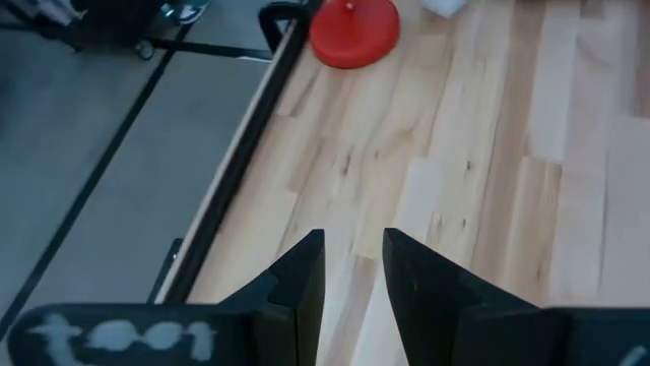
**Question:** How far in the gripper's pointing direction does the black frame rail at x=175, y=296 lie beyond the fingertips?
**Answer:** about 25.3cm

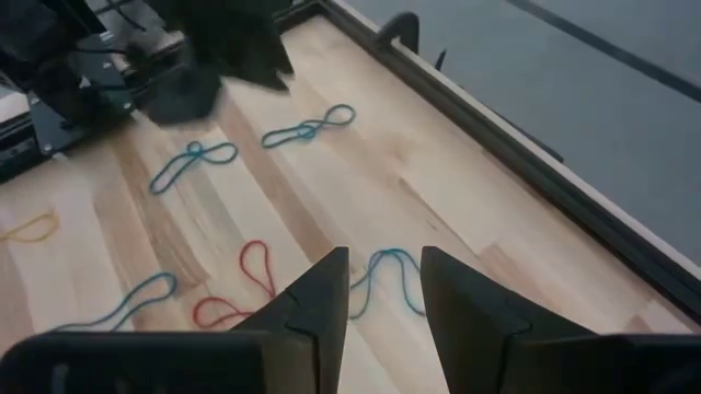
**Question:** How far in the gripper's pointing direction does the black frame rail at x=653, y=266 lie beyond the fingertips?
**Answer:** about 17.0cm

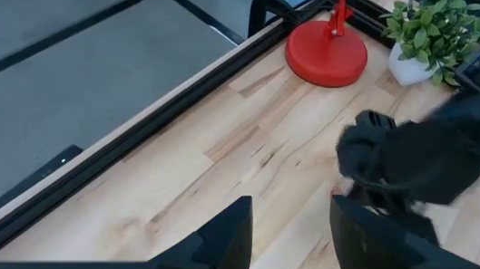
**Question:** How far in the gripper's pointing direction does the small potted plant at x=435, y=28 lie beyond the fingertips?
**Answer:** about 36.0cm

